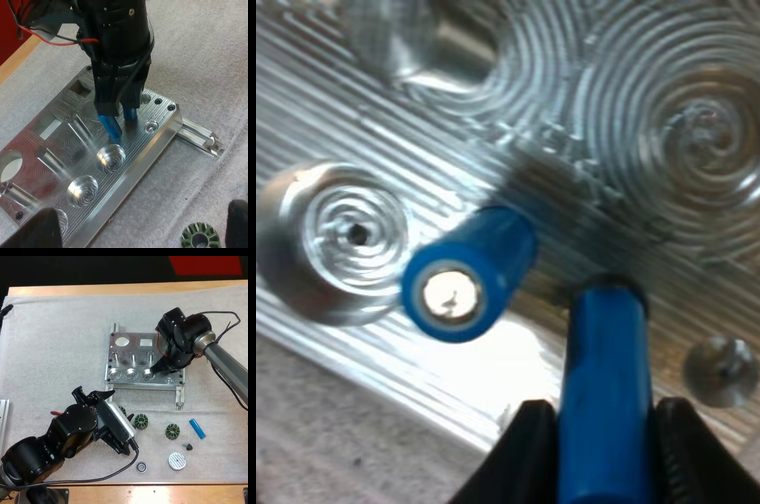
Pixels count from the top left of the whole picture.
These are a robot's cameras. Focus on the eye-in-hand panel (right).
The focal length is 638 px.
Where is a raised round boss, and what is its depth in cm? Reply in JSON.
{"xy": [337, 241], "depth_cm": 15.7}
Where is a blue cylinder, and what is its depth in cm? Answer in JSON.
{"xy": [606, 376], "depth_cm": 11.1}
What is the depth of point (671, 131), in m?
0.14
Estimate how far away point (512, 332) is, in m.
0.16
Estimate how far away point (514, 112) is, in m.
0.14
